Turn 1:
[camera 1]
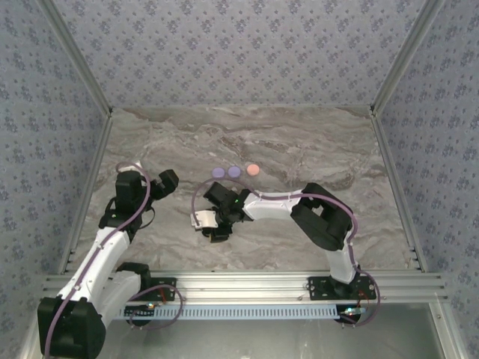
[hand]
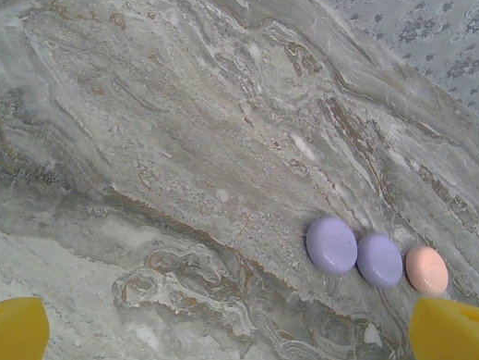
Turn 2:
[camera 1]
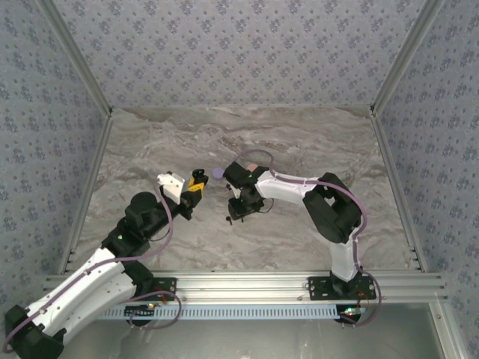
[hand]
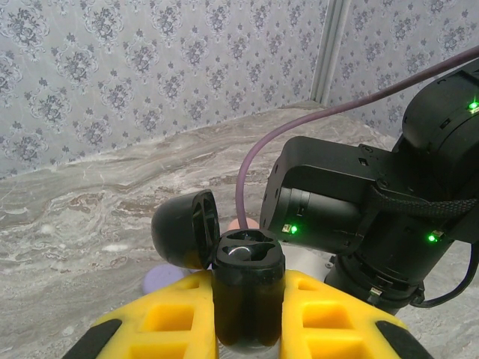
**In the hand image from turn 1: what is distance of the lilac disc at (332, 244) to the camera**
12.0 in

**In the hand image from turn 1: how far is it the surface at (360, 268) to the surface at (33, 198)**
10.6 in

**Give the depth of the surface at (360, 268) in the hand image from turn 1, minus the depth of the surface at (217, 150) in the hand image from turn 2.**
-11.6 in

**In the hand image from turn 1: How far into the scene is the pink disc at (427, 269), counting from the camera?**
14.2 in

